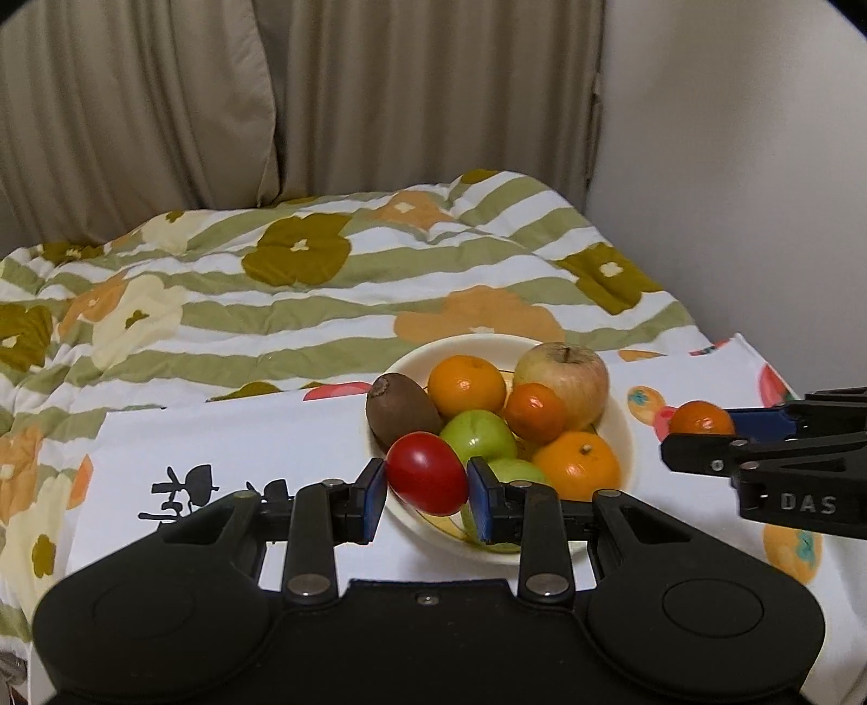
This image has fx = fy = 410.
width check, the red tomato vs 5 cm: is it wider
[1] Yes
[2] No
2
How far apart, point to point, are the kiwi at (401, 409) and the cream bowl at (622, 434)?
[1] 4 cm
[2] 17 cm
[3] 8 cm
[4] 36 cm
2
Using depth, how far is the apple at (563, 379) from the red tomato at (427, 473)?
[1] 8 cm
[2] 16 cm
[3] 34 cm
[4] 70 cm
2
